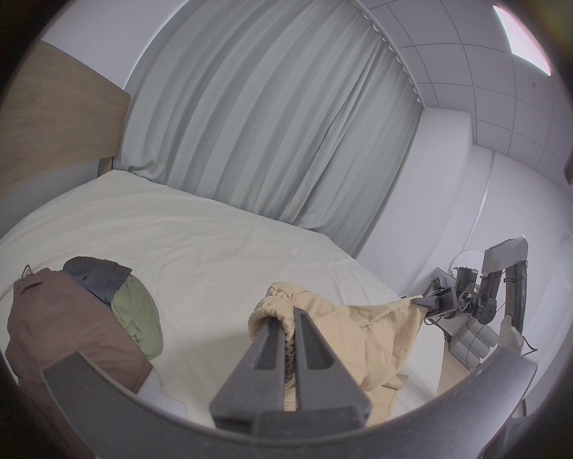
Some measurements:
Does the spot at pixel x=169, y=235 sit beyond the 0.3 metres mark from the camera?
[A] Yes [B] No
[A] Yes
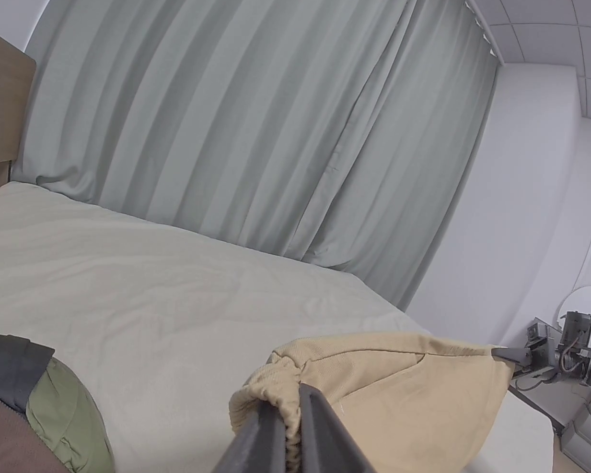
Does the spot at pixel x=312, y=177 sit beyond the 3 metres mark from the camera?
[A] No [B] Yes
[A] No
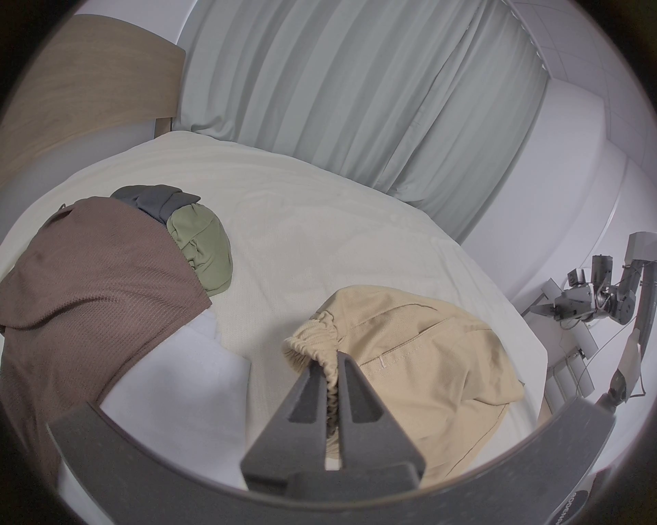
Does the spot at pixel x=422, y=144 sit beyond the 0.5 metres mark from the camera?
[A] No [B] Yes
[B] Yes
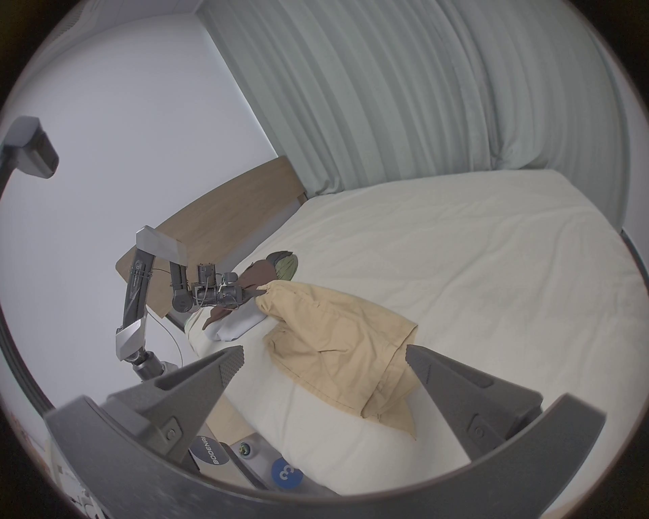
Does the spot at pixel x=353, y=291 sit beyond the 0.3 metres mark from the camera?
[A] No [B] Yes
[B] Yes
